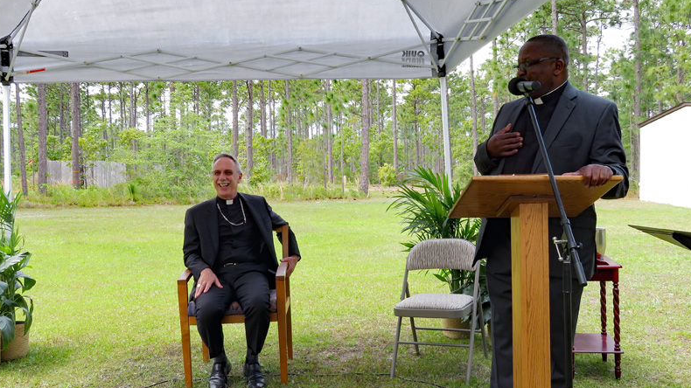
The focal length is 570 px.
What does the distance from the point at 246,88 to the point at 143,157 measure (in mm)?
10555

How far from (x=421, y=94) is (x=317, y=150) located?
572 inches

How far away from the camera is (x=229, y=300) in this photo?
4004 millimetres

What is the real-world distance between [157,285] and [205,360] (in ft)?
12.2

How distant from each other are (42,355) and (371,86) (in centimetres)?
3746

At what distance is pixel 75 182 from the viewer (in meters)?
24.0

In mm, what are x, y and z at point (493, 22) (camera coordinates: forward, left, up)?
(4189, -1093, 1267)

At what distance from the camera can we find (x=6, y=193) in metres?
5.01

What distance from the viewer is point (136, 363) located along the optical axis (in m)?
4.51

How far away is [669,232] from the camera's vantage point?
7.33 ft

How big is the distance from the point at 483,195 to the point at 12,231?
13.6 feet

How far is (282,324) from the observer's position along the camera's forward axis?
397 centimetres

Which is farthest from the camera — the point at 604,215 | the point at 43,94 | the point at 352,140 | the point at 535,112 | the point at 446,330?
the point at 352,140

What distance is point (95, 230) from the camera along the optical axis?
13649 millimetres

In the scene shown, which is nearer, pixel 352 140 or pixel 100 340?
pixel 100 340

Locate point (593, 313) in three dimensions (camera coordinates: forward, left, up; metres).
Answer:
(5.95, -2.59, -1.25)

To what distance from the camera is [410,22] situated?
5.38 metres

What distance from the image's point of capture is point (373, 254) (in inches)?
408

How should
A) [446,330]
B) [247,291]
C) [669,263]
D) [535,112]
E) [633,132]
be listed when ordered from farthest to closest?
[633,132], [669,263], [446,330], [247,291], [535,112]

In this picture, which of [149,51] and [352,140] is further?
[352,140]

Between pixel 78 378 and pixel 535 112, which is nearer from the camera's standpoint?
pixel 535 112

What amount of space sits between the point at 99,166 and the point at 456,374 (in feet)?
90.1

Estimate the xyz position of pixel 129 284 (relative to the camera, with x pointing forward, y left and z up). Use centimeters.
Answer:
(796, 302, -126)
